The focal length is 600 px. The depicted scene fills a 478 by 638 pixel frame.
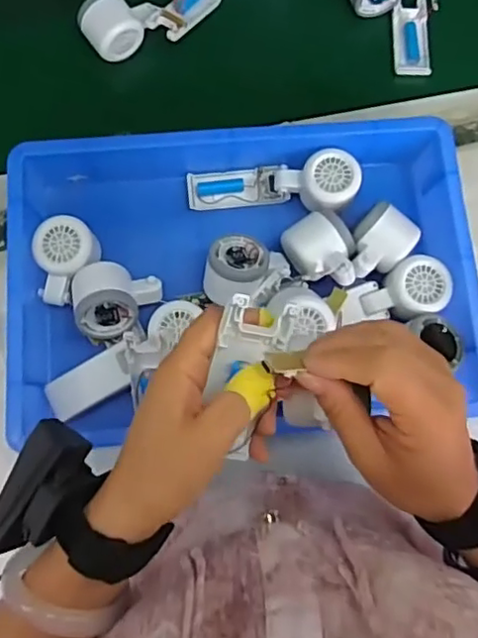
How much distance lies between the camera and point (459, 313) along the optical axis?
1.859 ft

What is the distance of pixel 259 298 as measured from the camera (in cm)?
57.1

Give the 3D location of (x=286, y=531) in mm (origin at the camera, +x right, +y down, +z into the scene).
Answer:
(28, 124, 367)

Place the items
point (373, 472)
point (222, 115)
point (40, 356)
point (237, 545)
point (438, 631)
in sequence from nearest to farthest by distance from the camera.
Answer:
point (438, 631)
point (373, 472)
point (237, 545)
point (40, 356)
point (222, 115)

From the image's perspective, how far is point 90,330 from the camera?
1.851 ft

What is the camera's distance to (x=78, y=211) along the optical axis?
0.622 m

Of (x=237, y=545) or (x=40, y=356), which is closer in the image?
(x=237, y=545)

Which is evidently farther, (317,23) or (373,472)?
(317,23)

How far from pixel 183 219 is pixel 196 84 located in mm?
260

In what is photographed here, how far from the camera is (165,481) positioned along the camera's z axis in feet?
1.020

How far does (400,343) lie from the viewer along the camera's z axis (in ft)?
1.041

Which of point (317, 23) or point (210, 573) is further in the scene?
point (317, 23)

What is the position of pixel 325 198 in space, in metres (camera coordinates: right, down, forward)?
(0.084, -0.119, 0.587)

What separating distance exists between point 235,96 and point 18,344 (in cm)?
45.9

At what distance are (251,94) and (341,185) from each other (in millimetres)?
286

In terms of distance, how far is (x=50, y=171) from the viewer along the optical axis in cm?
60.4

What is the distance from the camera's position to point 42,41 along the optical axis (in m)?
0.711

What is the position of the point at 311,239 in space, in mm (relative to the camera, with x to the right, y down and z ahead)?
(69, -77, 577)

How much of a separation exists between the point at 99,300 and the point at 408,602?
35.7cm

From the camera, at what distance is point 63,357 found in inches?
23.57

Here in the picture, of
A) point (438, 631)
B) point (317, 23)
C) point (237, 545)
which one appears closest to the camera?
point (438, 631)

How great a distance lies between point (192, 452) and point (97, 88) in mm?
593

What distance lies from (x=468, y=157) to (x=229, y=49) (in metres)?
0.337
